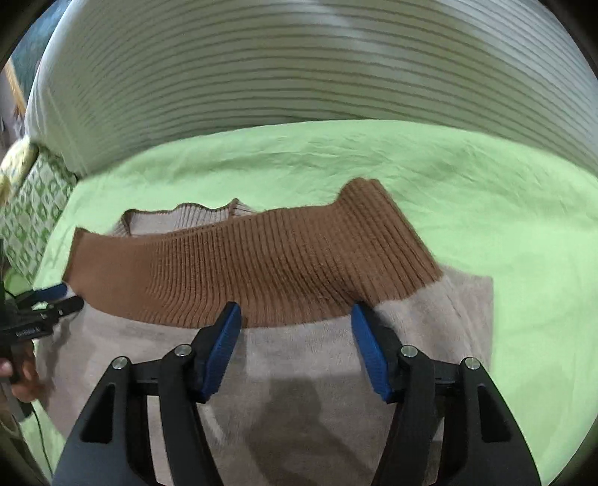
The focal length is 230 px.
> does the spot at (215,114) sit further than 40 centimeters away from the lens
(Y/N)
N
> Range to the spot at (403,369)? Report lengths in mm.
about 69 millimeters
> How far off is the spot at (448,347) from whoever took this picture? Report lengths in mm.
about 91 millimeters
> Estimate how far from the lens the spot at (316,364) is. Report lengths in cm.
about 11.3 centimeters
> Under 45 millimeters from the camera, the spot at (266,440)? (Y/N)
N
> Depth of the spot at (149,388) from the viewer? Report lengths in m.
about 0.060 meters
